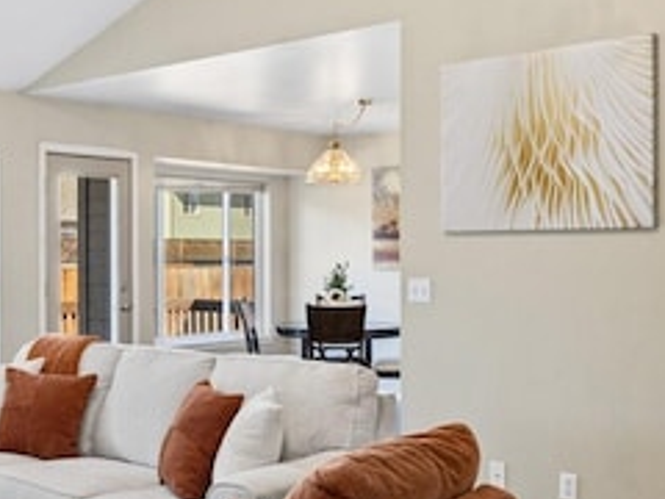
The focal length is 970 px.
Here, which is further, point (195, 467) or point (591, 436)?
point (591, 436)

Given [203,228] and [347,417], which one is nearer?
[347,417]

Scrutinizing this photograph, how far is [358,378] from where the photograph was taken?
352cm

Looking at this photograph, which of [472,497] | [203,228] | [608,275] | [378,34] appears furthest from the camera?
[203,228]

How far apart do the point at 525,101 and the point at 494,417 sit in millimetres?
1330

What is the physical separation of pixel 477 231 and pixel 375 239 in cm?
443

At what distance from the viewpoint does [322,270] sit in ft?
29.8

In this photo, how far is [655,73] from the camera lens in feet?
12.7

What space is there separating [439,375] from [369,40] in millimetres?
1669

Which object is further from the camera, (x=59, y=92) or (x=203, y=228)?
(x=203, y=228)

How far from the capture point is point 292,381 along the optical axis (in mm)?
3579

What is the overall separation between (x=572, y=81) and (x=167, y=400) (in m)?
2.04

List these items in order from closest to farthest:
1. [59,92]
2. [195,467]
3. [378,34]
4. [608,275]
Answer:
1. [195,467]
2. [608,275]
3. [378,34]
4. [59,92]

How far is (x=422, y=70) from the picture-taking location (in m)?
4.43

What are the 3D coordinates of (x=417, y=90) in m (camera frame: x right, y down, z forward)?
(0.36, -0.71, 4.45)

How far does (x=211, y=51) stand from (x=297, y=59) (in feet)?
1.54

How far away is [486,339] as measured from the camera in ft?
14.1

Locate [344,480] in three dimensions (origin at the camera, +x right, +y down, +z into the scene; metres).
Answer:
(0.02, 0.41, 1.76)

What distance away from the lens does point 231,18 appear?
17.0 feet

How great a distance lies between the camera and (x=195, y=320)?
27.7ft

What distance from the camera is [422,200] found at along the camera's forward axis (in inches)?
175

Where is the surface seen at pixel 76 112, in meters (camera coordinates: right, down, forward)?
(-1.80, -0.96, 6.64)

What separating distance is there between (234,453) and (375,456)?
4.83ft
